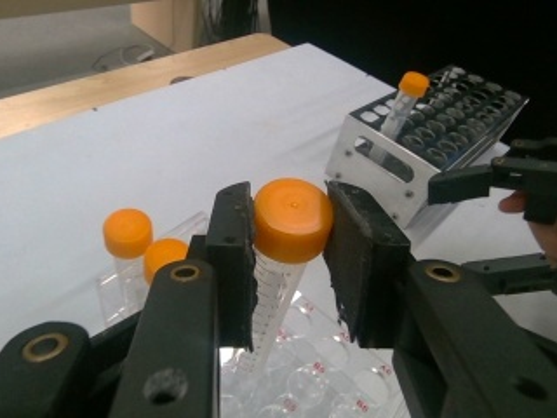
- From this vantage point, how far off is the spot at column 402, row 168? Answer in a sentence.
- The spot at column 402, row 168 has a depth from the camera of 13.9 inches.
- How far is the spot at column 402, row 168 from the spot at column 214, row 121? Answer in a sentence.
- Going straight from the spot at column 402, row 168 to the spot at column 214, row 121 covers 8.5 inches.
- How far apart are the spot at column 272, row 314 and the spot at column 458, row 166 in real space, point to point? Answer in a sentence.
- The direct distance between the spot at column 272, row 314 and the spot at column 458, row 166 works out to 12.0 inches.
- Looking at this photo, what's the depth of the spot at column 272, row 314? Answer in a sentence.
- Relative to the camera, the spot at column 272, row 314 sits at a depth of 4.8 inches.
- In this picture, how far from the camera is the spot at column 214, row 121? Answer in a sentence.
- The image puts the spot at column 214, row 121 at a depth of 17.3 inches.
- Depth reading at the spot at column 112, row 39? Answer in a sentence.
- In camera coordinates, the spot at column 112, row 39 has a depth of 78.5 inches.
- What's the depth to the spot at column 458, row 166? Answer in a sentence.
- Measured from the camera, the spot at column 458, row 166 is 14.3 inches away.
